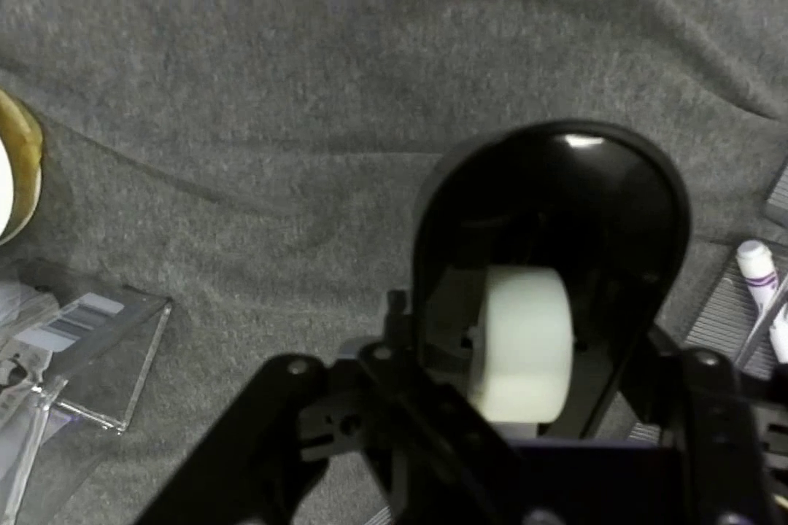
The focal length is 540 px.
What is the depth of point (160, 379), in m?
0.31
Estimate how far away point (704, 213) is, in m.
0.30
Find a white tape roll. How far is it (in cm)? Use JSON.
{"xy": [522, 362], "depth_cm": 13.9}
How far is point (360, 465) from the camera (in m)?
0.34
